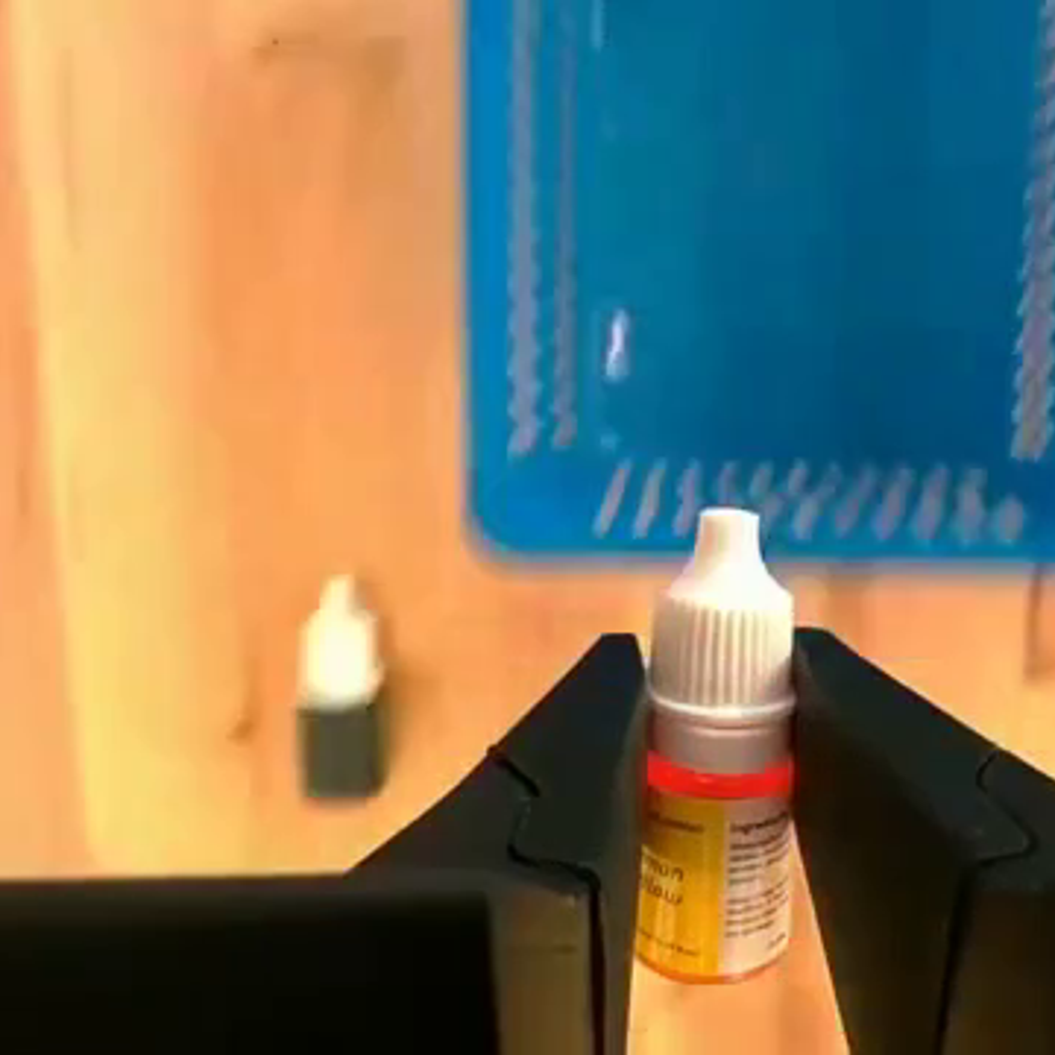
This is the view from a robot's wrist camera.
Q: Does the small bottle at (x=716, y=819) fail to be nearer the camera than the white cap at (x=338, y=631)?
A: no
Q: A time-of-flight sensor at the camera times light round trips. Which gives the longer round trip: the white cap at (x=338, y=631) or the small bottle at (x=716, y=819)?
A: the white cap
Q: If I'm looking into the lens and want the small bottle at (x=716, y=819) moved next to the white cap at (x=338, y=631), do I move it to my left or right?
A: right
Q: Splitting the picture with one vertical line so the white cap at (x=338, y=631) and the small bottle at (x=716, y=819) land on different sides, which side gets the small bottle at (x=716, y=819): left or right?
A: right
